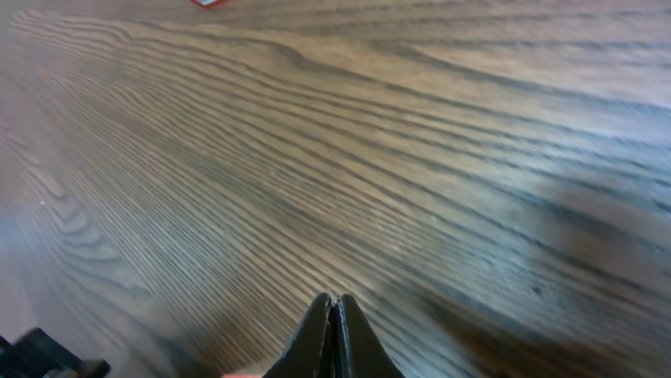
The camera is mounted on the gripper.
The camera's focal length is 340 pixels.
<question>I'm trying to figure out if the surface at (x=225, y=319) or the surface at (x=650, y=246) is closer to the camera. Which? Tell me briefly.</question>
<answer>I'd say the surface at (x=650, y=246).</answer>
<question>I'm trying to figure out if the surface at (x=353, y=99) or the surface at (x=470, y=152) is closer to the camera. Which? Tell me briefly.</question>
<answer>I'd say the surface at (x=470, y=152).</answer>
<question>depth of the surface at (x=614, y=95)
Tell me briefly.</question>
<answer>Roughly 8.8 cm from the viewpoint.</answer>
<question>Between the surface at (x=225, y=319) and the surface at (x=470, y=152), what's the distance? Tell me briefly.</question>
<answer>They're about 13.3 cm apart.</answer>
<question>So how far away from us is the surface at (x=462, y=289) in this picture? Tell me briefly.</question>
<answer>It's about 10.4 cm away.</answer>
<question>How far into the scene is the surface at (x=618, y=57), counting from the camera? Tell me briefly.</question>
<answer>8.9 cm.</answer>
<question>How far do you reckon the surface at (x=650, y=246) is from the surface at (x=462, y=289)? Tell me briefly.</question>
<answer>Roughly 4.6 cm in a straight line.</answer>
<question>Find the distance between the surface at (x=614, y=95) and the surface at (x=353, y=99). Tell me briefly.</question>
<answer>My estimate is 8.2 cm.</answer>
